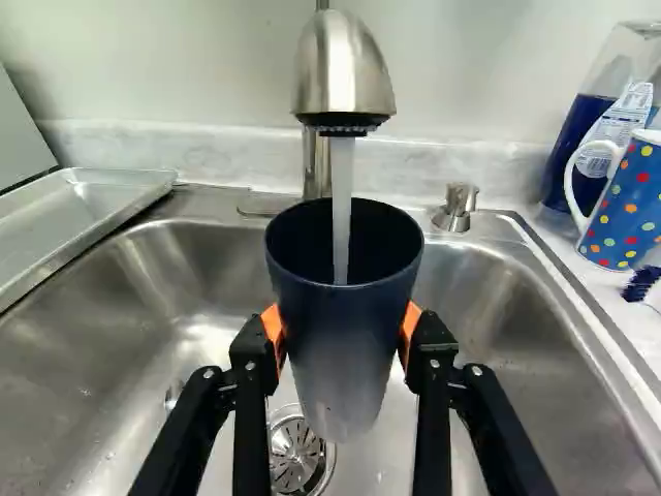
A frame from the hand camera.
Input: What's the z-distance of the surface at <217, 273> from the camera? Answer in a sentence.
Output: The surface at <217, 273> appears at a camera distance of 397 mm.
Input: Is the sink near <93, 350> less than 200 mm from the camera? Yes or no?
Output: no
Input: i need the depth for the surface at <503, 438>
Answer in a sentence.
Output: From the viewpoint of this photo, the surface at <503, 438> is 89 mm away.
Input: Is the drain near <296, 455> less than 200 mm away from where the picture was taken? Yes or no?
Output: no
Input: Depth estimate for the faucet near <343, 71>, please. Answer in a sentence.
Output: The faucet near <343, 71> appears at a camera distance of 105 mm.
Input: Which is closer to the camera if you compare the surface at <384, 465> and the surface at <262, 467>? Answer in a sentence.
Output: Comparing the surface at <384, 465> and the surface at <262, 467>, the smaller distance from the camera belongs to the surface at <262, 467>.
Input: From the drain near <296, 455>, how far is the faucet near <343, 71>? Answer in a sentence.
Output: The distance of the drain near <296, 455> from the faucet near <343, 71> is about 410 mm.
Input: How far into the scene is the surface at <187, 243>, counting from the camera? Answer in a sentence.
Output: The surface at <187, 243> appears at a camera distance of 372 mm.
